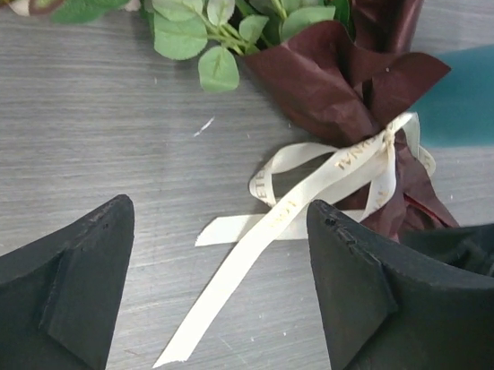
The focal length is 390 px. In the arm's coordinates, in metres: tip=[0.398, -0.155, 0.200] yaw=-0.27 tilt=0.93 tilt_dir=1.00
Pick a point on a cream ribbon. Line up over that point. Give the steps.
Cream ribbon: at (358, 166)
Going straight down, the gripper lands at: (140, 179)
Gap right in the image ≈ 0.165 m
Gap up in the image ≈ 0.010 m
Image right, in the arm's axes = (cos(yaw), sin(yaw)) = (cos(-0.27), sin(-0.27)) = (0.964, -0.267)
Image up, in the arm's axes = (-sin(yaw), cos(yaw)) = (0.267, 0.964)
Move = gap right × image right + gap up × image up = 0.165 × (0.964, -0.267) + 0.010 × (0.267, 0.964) = (0.162, -0.034) m
Goal = tip + move = (0.398, -0.155) + (0.162, -0.034) = (0.560, -0.189) m
Distance to move = √(0.162² + (-0.034)²) = 0.166 m
Lined up before moving (within 0.02 m)? 0.166 ≥ 0.02, so no
